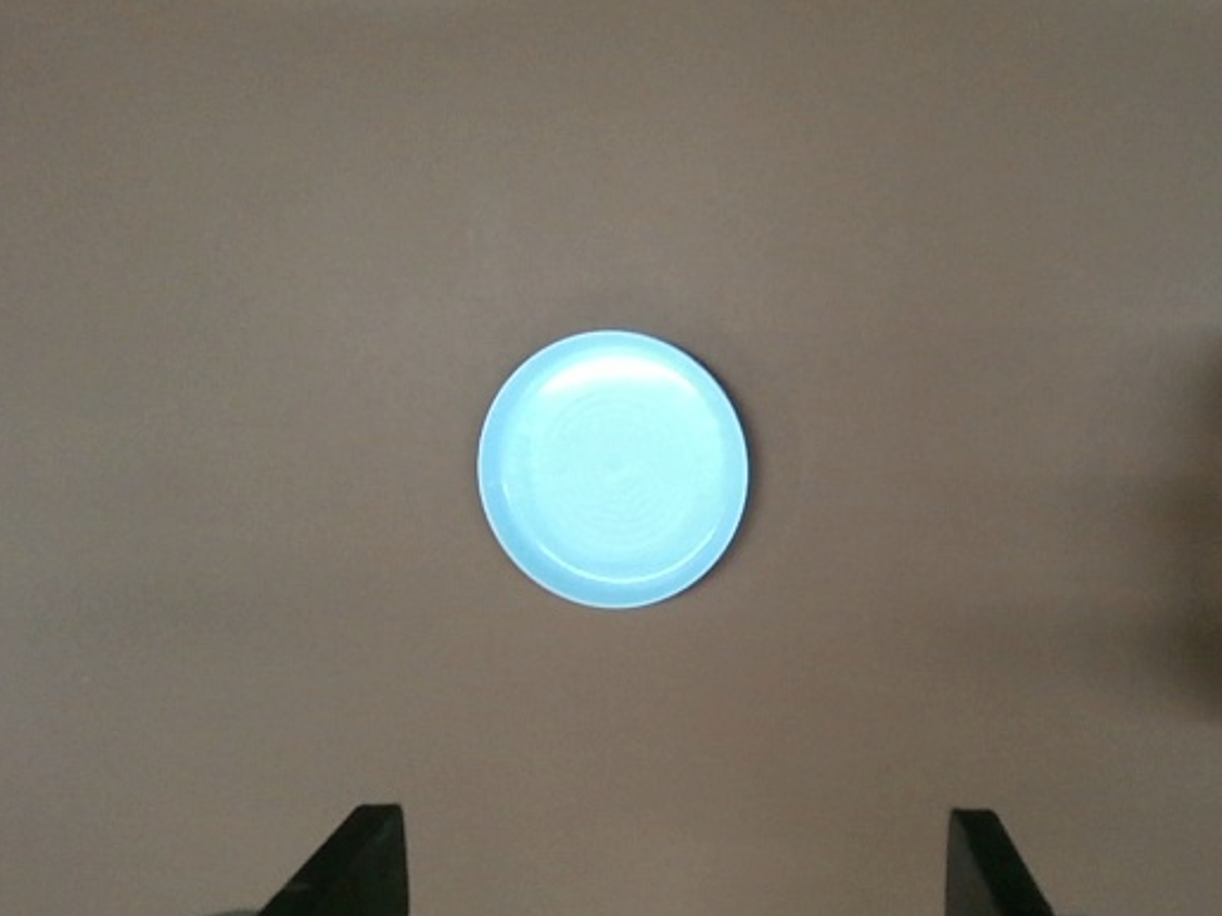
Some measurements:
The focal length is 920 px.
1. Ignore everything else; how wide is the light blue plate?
Roughly 18.5 cm
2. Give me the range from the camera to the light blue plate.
Roughly 62.8 cm
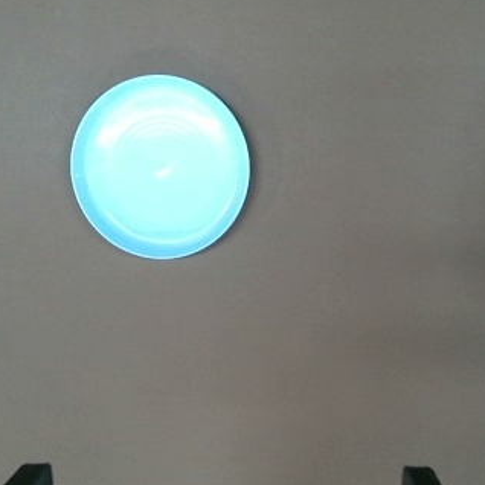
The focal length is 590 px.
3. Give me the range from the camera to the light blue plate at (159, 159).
Roughly 61.6 cm
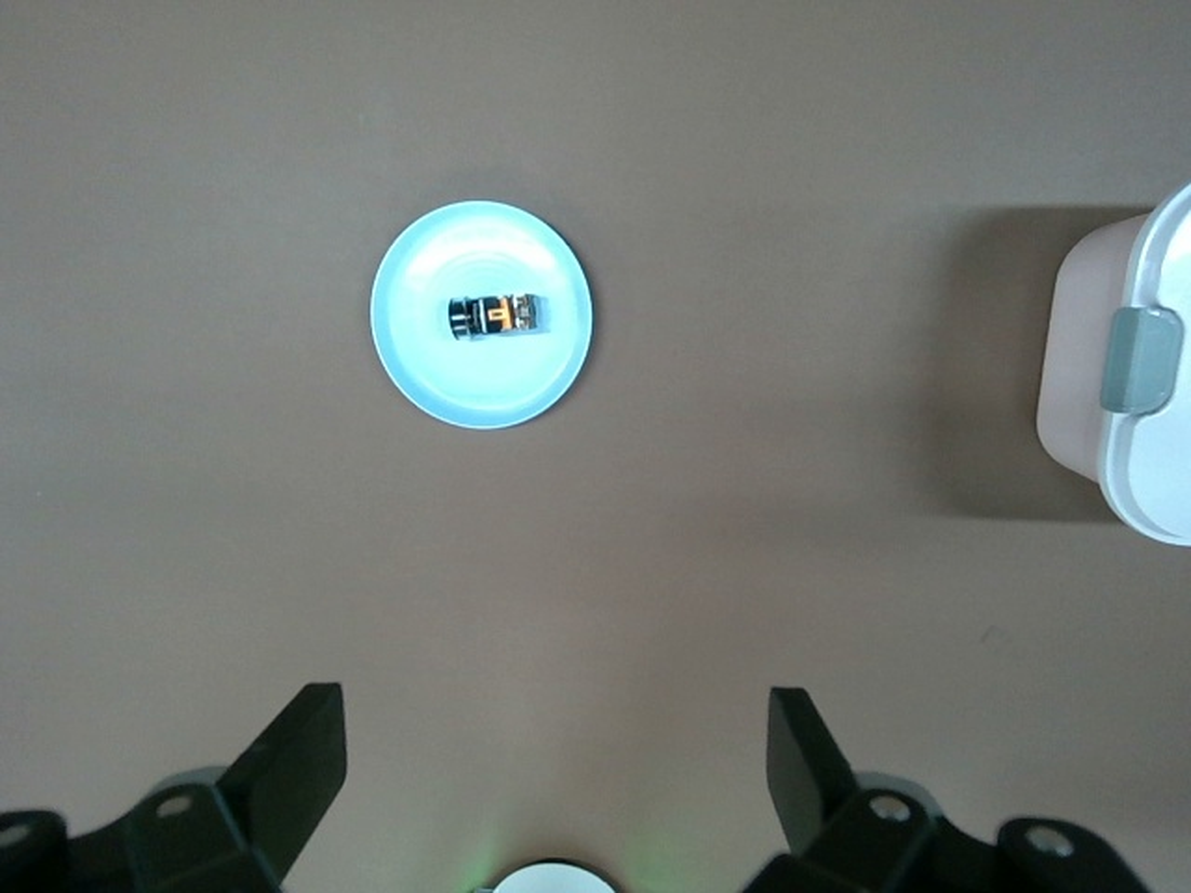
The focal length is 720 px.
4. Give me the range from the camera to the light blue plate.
Roughly 59.9 cm
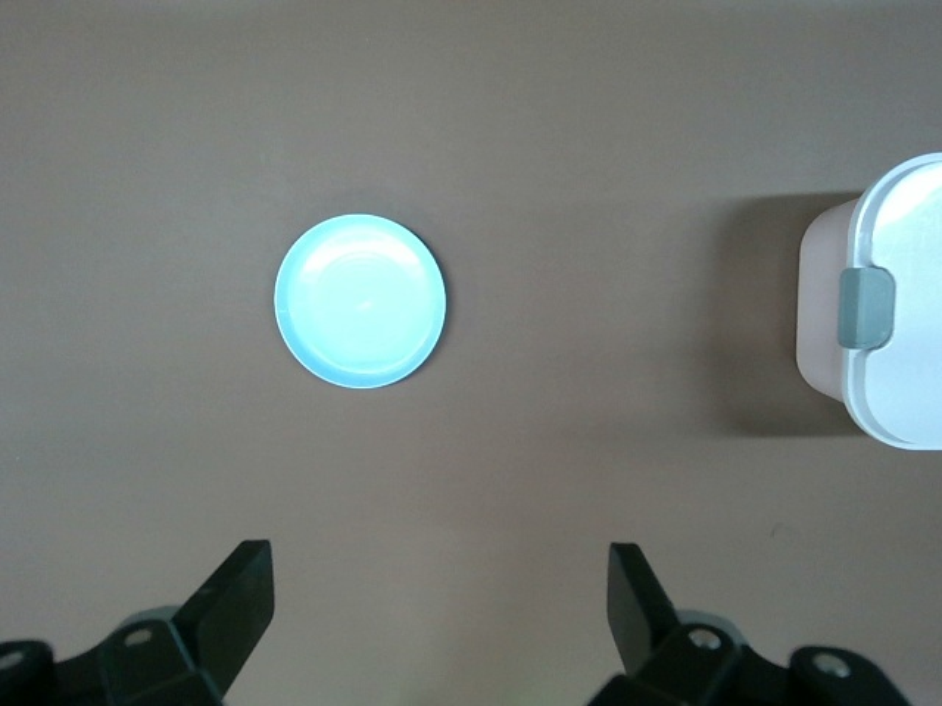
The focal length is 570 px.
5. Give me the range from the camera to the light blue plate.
Roughly 62.1 cm
